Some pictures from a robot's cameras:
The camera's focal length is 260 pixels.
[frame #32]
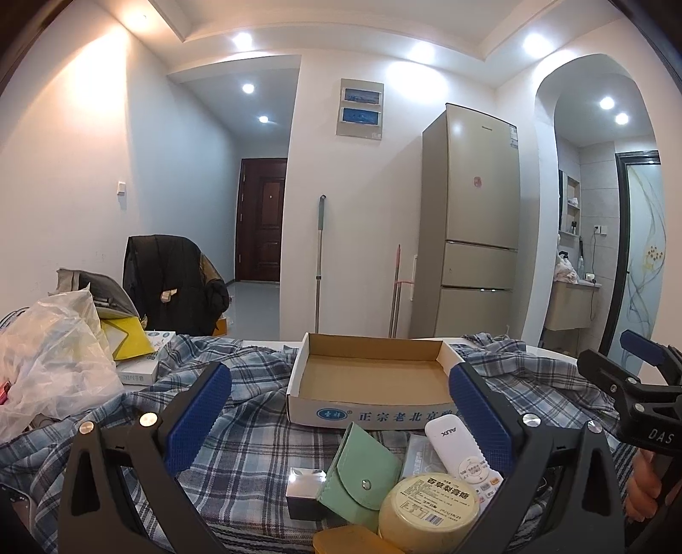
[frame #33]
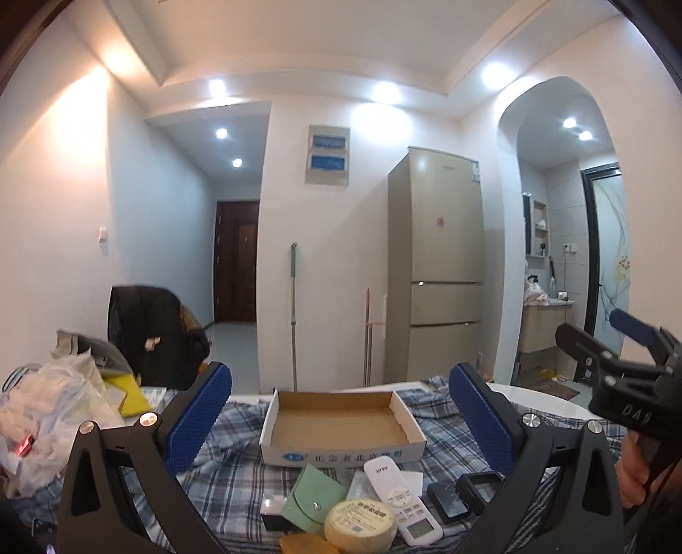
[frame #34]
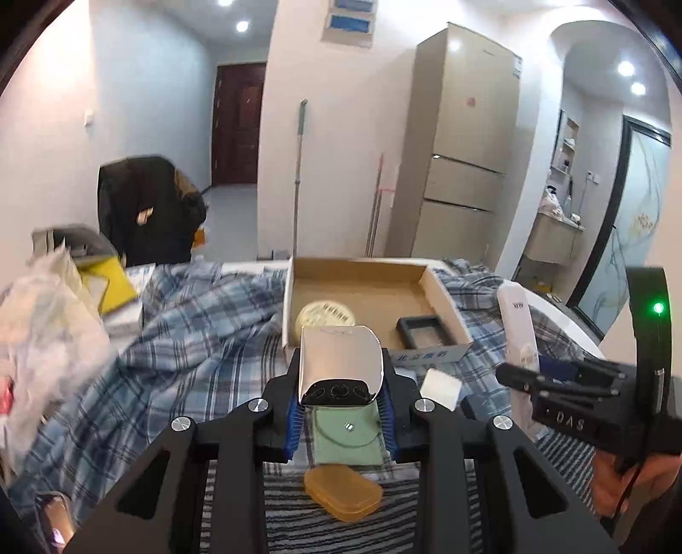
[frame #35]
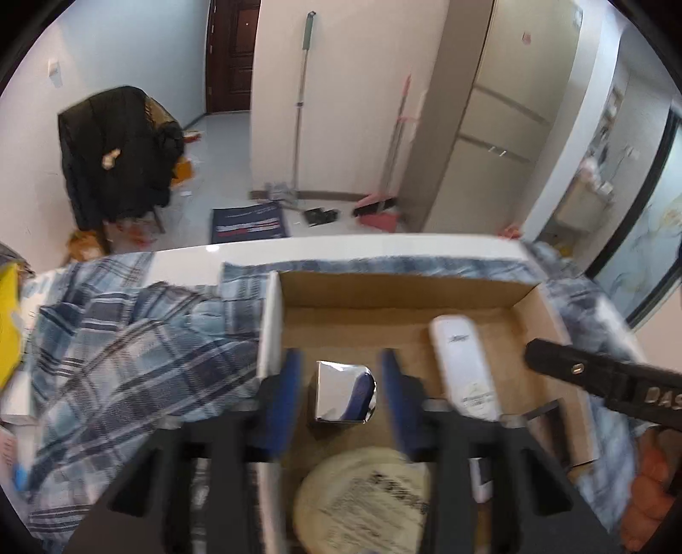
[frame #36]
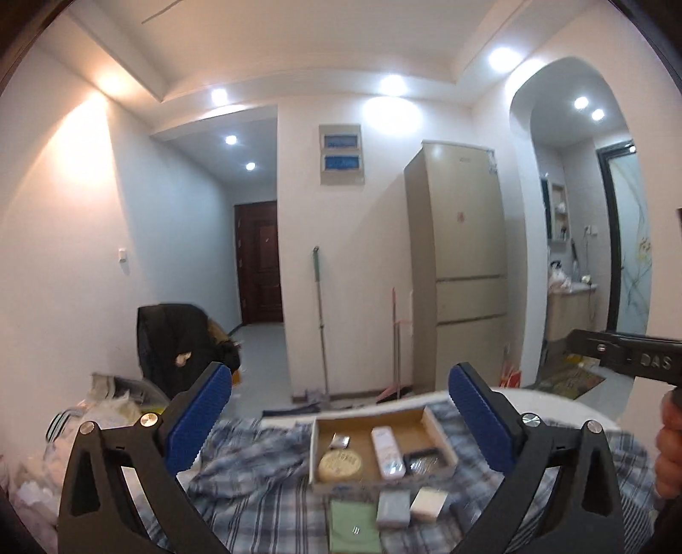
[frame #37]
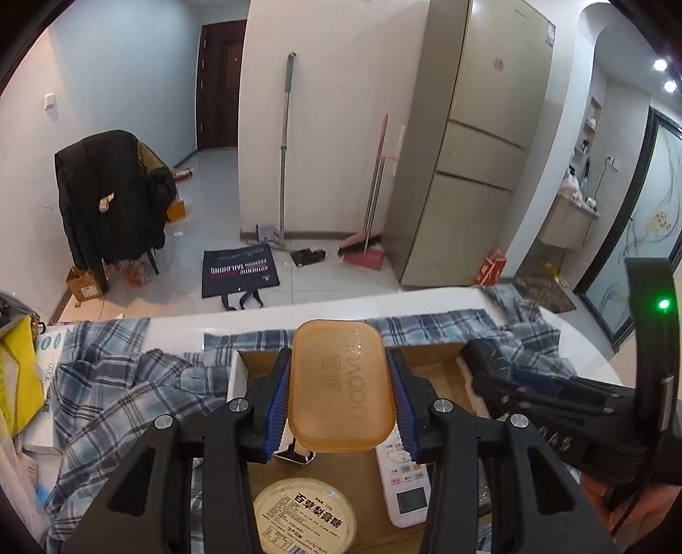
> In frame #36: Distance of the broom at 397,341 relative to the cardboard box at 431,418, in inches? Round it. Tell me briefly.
About 48 inches, straight-line.
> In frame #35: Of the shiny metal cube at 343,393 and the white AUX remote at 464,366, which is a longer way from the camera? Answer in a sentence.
That's the white AUX remote.
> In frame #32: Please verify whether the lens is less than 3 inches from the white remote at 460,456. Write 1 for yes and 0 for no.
0
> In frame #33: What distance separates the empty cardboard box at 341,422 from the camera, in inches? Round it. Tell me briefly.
Close to 17 inches.
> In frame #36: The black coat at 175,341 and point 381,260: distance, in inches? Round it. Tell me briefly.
About 58 inches apart.
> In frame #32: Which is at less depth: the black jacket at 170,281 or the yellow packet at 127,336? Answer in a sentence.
I'd say the yellow packet.
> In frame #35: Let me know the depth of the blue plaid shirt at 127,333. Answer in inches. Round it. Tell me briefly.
Maybe 5 inches.
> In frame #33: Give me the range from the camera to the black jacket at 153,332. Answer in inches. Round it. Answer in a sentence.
The black jacket at 153,332 sits about 48 inches away.
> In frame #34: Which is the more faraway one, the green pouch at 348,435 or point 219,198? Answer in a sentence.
Point 219,198 sits farther back.
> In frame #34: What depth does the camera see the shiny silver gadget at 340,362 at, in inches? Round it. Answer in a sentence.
It's 4 inches away.
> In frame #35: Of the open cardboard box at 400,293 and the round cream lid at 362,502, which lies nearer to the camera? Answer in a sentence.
The round cream lid is closest.
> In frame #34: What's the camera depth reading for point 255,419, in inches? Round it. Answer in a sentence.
Its depth is about 3 inches.
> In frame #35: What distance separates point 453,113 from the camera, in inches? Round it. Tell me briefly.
Estimated at 36 inches.
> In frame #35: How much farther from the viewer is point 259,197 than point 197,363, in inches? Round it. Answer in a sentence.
Point 259,197 is 56 inches farther back.
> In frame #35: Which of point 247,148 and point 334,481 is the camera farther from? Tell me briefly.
Probably point 247,148.
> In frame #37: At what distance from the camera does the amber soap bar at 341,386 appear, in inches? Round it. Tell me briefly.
Around 4 inches.
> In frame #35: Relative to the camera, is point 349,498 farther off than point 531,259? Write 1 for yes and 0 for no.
0
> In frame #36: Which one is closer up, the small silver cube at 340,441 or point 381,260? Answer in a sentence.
The small silver cube at 340,441 is closer.
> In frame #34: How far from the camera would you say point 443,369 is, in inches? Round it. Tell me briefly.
Somewhere near 13 inches.
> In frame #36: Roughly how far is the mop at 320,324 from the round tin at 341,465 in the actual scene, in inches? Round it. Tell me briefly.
Estimated: 60 inches.
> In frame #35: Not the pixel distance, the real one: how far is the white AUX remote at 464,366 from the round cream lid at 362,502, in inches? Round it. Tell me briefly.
Roughly 5 inches.
